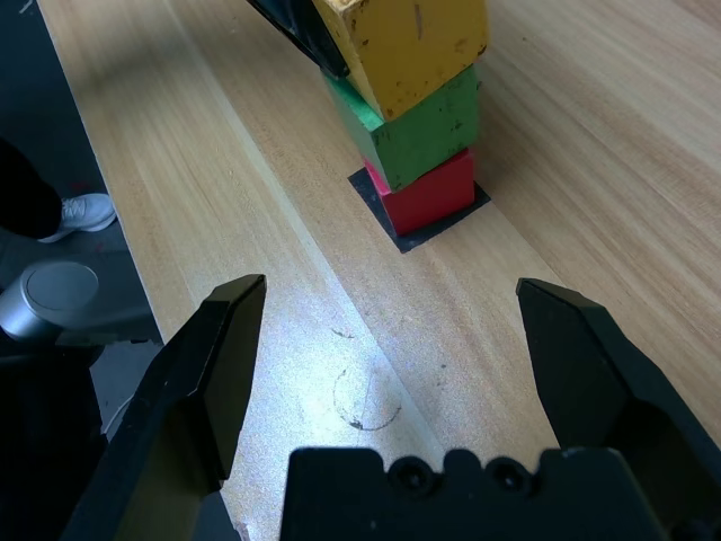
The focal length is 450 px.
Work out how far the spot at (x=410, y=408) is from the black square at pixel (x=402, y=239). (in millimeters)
77 mm
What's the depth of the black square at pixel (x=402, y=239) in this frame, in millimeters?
210 mm
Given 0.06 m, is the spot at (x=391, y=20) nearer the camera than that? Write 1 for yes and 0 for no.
0
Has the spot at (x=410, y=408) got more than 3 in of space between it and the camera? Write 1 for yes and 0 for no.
1
